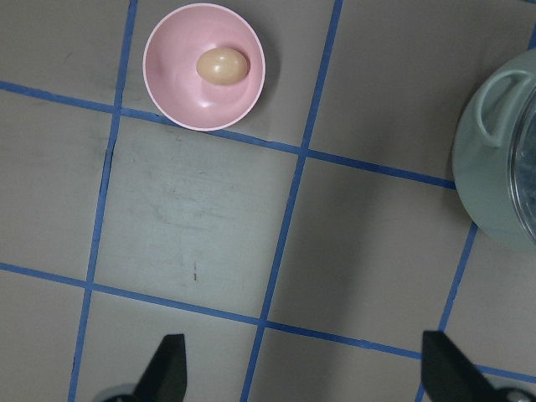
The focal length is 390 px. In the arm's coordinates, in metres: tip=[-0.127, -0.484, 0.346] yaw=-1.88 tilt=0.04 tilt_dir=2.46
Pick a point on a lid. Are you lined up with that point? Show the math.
Lid: pixel (523, 142)
Spot straight below the gripper: (284, 206)
Offset right in the picture ≈ 0.225 m
Offset up in the picture ≈ 0.080 m
Picture right, in the arm's axes = (cos(yaw), sin(yaw)) = (cos(-1.88), sin(-1.88)) = (-0.304, -0.953)
Picture up, in the arm's axes = (-sin(yaw), cos(yaw)) = (0.953, -0.304)
Move = offset right * picture right + offset up * picture up = 0.225 * (-0.304, -0.953) + 0.080 * (0.953, -0.304) = (0.008, -0.239) m
Target = tip + move = (-0.127, -0.484) + (0.008, -0.239) = (-0.119, -0.723) m
Distance to move = sqrt(0.008^2 + (-0.239)^2) = 0.239 m
Lined up (within 0.02 m)? 0.239 >= 0.02, so no
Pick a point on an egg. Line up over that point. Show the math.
Egg: pixel (222, 66)
Spot straight below the gripper: (284, 206)
Offset right in the picture ≈ -0.070 m
Offset up in the picture ≈ 0.171 m
Picture right, in the arm's axes = (cos(yaw), sin(yaw)) = (cos(-1.88), sin(-1.88)) = (-0.304, -0.953)
Picture up, in the arm's axes = (-sin(yaw), cos(yaw)) = (0.953, -0.304)
Move = offset right * picture right + offset up * picture up = -0.070 * (-0.304, -0.953) + 0.171 * (0.953, -0.304) = (0.184, 0.015) m
Target = tip + move = (-0.127, -0.484) + (0.184, 0.015) = (0.057, -0.469) m
Distance to move = sqrt(0.184^2 + 0.015^2) = 0.185 m
Lined up before moving (within 0.02 m)? 0.185 >= 0.02, so no
